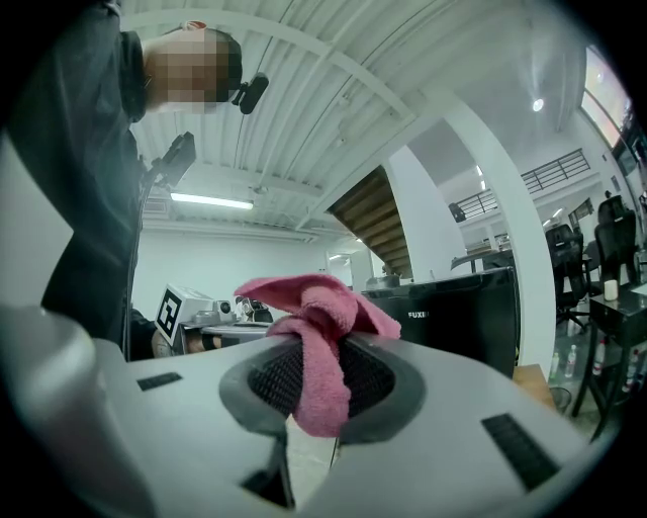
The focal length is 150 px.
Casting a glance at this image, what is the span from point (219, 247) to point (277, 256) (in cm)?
128.7

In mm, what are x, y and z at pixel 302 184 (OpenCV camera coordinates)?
(-316, -1150, 2300)

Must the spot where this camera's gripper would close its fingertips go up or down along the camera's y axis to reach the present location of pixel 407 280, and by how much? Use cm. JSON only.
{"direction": "down", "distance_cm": 30.5}

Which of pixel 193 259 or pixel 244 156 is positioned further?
pixel 193 259

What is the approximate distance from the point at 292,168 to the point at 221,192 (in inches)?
50.05

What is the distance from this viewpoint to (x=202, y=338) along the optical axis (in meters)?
0.144

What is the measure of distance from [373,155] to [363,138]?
0.905ft

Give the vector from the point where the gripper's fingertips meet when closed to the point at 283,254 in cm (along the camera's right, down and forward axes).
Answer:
(-93.0, -9.9, 349.4)

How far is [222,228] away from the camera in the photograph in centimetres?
267.2

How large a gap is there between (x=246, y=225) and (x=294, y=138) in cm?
215.0

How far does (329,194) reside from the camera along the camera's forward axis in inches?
88.95

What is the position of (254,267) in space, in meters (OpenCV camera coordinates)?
(-1.489, 0.246, 3.160)

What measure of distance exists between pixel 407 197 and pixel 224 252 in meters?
3.349

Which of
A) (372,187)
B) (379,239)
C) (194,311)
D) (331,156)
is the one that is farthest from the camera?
(379,239)

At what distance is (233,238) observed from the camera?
302.6cm

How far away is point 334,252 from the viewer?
446.0 centimetres

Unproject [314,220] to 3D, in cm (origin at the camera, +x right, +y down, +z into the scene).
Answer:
(-16.6, -79.4, 327.4)

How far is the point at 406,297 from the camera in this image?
345 mm

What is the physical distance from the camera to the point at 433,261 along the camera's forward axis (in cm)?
151.8

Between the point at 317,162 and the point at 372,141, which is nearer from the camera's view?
the point at 372,141

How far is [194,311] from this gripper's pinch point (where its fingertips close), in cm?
17.6

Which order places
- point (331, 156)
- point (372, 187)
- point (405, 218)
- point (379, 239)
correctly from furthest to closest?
point (379, 239)
point (372, 187)
point (331, 156)
point (405, 218)

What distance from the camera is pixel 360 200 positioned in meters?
2.546

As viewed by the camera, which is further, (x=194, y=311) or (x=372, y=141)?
(x=372, y=141)

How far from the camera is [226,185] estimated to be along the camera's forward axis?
203.6 cm

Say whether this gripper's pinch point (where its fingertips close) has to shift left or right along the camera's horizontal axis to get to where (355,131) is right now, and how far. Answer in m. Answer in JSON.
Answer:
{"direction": "right", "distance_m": 0.389}

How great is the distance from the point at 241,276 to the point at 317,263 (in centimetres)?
194.9
